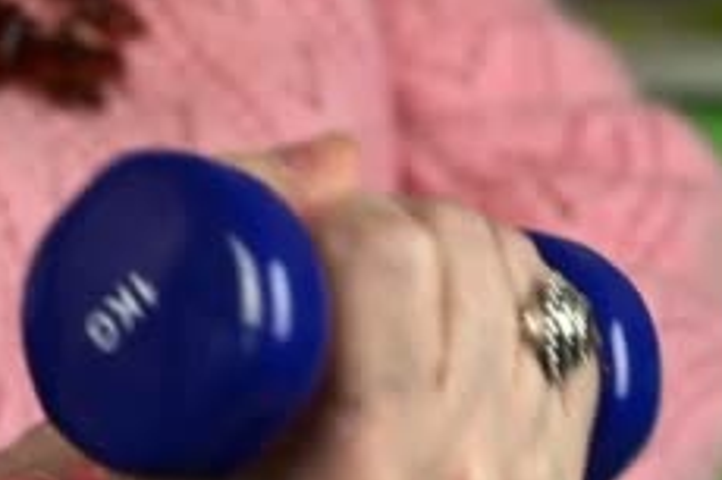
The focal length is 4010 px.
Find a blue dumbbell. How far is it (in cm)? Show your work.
Location: (237, 321)
Edge pixels: (29, 302), (657, 365)
Apparent size = sqrt((657 - 29)^2 + (365 - 302)^2) = 631 px
Actual size: about 15.0 cm
Depth = focal length * actual size / apparent size = 4010 * 15.0 / 631 = 95.3 cm
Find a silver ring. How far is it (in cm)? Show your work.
Location: (560, 327)
Edge pixels: (550, 271), (566, 378)
Apparent size = sqrt((566 - 550)^2 + (378 - 271)^2) = 108 px
Actual size: about 2.7 cm
Depth = focal length * actual size / apparent size = 4010 * 2.7 / 108 = 100.2 cm
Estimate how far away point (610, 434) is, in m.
1.022
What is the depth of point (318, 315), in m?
0.952
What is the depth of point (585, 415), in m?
1.004
